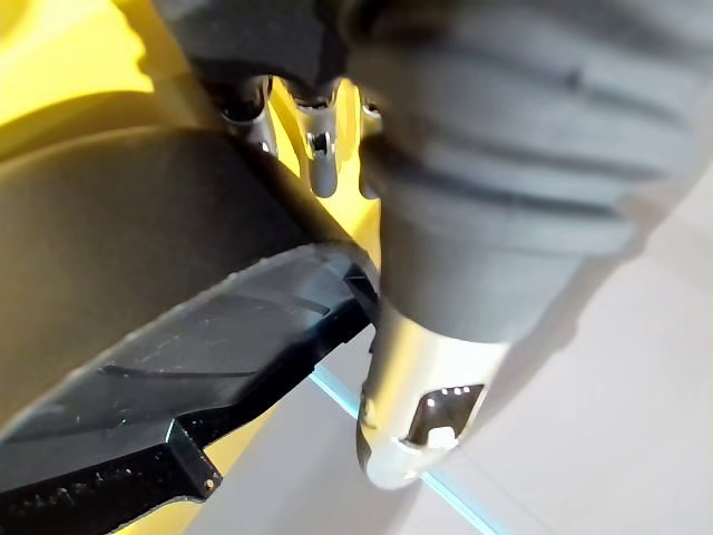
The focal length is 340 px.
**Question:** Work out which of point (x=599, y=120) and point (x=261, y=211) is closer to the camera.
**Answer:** point (x=599, y=120)

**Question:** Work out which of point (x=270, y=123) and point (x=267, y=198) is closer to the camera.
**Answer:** point (x=267, y=198)

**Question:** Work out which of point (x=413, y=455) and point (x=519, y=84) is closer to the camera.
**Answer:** point (x=519, y=84)

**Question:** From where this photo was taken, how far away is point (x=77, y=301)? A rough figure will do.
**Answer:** 7 cm

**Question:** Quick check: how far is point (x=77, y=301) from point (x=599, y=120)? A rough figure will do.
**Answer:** 10 cm

